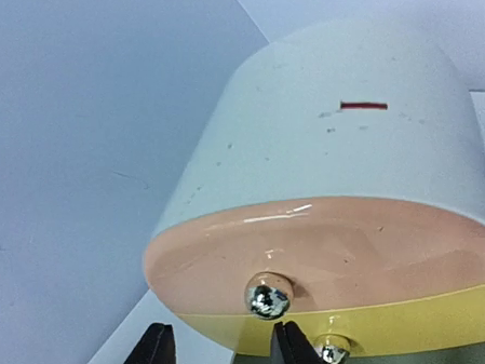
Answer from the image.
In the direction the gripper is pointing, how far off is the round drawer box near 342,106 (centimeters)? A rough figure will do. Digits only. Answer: 9
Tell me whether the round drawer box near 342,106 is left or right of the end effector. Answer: right
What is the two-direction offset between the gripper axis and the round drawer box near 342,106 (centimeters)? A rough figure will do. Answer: right by 5, then up by 3
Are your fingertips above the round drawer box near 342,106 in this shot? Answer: no
